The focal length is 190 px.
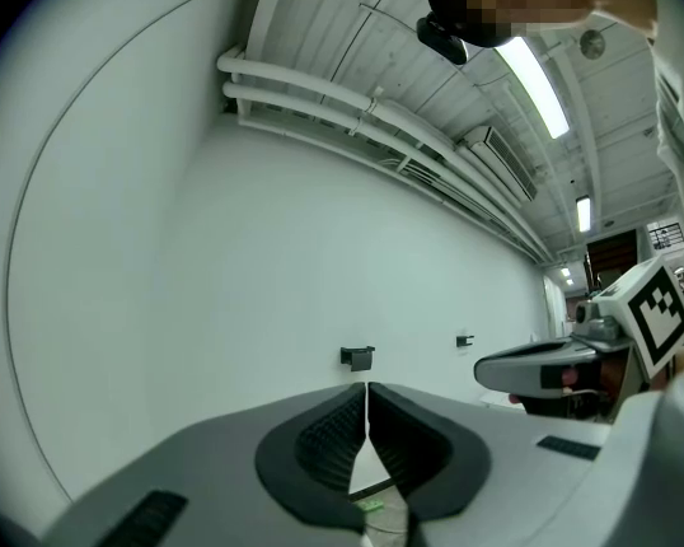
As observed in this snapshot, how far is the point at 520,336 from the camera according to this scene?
7.007ft

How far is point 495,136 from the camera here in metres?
1.153

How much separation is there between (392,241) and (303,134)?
1.050 metres

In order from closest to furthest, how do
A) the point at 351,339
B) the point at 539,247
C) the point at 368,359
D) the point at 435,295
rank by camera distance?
the point at 368,359 < the point at 351,339 < the point at 435,295 < the point at 539,247

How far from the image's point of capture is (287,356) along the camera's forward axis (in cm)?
94.2

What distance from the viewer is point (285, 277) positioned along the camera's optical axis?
1051 mm

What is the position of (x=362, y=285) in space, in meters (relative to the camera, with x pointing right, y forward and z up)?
(0.135, 1.230, -0.078)

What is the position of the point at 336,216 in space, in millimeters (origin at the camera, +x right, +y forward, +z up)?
(-42, 1287, 385)

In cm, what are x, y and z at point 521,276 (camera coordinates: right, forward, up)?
(327.7, 263.1, 0.6)

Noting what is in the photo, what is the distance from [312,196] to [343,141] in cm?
75.0

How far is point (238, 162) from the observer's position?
110.5cm

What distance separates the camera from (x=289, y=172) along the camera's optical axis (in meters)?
1.232

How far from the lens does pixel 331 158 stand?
1415 millimetres

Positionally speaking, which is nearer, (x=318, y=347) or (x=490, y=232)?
(x=318, y=347)

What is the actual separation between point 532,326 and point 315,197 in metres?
4.167

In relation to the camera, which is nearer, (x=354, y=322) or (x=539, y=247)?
(x=354, y=322)

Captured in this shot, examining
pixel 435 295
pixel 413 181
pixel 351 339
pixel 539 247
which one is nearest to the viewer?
pixel 351 339

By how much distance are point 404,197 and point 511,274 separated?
2.376 meters

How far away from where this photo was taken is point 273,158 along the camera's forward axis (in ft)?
3.979

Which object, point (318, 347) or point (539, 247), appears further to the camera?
point (539, 247)

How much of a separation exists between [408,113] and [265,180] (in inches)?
48.57

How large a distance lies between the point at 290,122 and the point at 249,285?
1.370 meters

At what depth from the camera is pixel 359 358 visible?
3.245 ft
